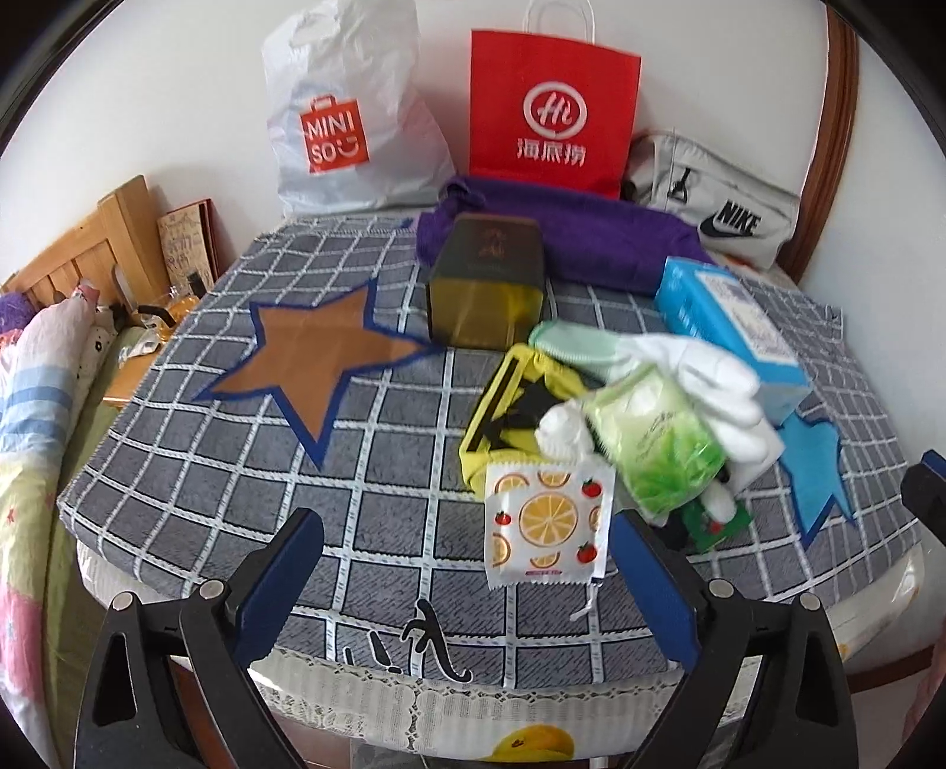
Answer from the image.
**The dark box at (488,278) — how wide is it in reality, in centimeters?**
7.5

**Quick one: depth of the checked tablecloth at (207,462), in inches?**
7.6

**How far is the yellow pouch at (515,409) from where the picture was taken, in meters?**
0.208

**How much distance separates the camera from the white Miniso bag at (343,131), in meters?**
0.316

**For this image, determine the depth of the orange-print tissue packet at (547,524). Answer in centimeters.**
16.4

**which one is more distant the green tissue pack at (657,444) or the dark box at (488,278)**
dark box

